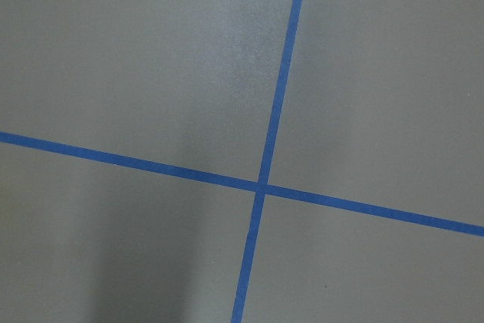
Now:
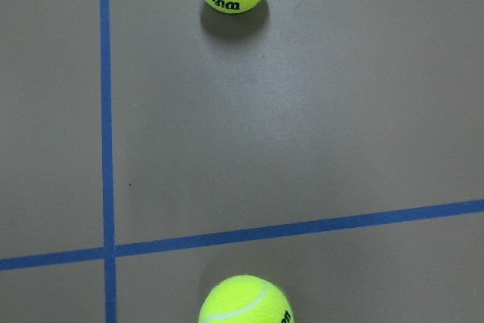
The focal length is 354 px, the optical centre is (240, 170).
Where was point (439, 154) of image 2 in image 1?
[171, 123]
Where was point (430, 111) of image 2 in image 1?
[180, 86]
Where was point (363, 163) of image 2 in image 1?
[106, 108]
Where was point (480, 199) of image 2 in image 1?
[185, 168]
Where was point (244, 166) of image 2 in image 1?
[8, 78]
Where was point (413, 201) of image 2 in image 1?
[132, 152]
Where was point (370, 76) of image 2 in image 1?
[146, 39]
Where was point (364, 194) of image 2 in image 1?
[96, 134]
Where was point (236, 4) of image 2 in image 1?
out of view
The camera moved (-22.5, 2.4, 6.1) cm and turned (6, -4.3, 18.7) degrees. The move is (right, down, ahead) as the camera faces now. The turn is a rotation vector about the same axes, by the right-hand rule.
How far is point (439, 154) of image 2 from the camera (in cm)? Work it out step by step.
Same point in image 1: (171, 123)
Lens distortion: small
Without the rotation = (171, 123) rotated by (-6, 4.3, -18.7) degrees = (193, 180)
Disparity in x = 193 − 439 = -246 px
Pixels from centre = 193 − 240 = -47 px
Depth = (focal length × move right − pixels from centre × move ahead) ÷ disparity = (354 × (-22.5) − (-47) × 6.1) ÷ (-246) = (-7965 − (-286.7)) ÷ (-246) = -7678.3 ÷ (-246) = 31.2 cm
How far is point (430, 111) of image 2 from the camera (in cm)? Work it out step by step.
Same point in image 1: (180, 86)
Lens distortion: small
Without the rotation = (180, 86) rotated by (-6, 4.3, -18.7) degrees = (190, 143)
Disparity in x = 190 − 430 = -240 px
Pixels from centre = 190 − 240 = -50 px
Depth = (focal length × move right − pixels from centre × move ahead) ÷ disparity = (354 × (-22.5) − (-50) × 6.1) ÷ (-240) = (-7965 − (-305)) ÷ (-240) = -7660 ÷ (-240) = 31.9 cm
